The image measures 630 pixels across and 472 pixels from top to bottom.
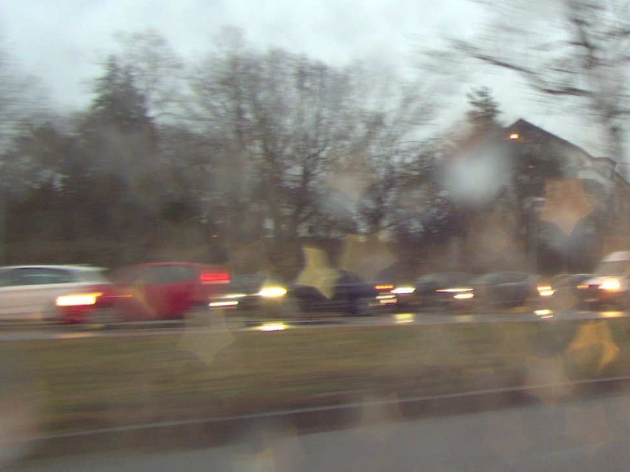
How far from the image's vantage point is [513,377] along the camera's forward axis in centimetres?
690

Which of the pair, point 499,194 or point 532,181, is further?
point 532,181

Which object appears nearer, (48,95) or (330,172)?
(48,95)

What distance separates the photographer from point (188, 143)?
36.5 m

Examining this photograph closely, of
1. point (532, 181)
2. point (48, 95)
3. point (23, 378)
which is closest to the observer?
point (23, 378)

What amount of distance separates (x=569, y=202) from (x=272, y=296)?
26.7 metres

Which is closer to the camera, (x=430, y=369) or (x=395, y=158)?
(x=430, y=369)

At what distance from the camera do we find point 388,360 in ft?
29.5

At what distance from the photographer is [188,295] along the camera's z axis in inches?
660

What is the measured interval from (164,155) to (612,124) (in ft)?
85.6

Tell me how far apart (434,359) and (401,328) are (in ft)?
13.0

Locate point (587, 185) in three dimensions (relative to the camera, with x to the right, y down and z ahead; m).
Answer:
(29.51, -5.35, 66.32)

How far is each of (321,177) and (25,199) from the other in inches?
592

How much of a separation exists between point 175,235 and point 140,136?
4823 millimetres

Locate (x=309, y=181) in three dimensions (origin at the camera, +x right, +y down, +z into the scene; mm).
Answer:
(-238, -3270, 40965)

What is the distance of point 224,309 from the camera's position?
16.9m

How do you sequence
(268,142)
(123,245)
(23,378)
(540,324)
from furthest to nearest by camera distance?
(268,142)
(123,245)
(540,324)
(23,378)

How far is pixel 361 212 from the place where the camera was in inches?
1507

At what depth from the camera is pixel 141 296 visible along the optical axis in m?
16.4

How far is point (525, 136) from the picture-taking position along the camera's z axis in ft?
134

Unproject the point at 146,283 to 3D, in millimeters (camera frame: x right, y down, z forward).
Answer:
(-3972, 1121, 16511)

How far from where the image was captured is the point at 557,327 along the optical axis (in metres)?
13.3

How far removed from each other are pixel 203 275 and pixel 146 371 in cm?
822
